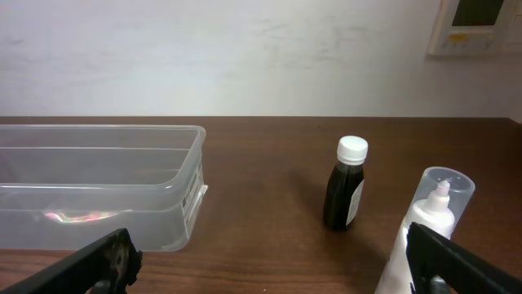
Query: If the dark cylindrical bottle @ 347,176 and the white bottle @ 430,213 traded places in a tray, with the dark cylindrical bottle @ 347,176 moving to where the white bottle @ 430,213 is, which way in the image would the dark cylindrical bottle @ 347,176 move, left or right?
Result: right
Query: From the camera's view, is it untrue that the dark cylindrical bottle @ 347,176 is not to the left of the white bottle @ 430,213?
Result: yes
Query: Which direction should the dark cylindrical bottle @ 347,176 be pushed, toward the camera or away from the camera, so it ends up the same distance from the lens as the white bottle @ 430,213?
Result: toward the camera
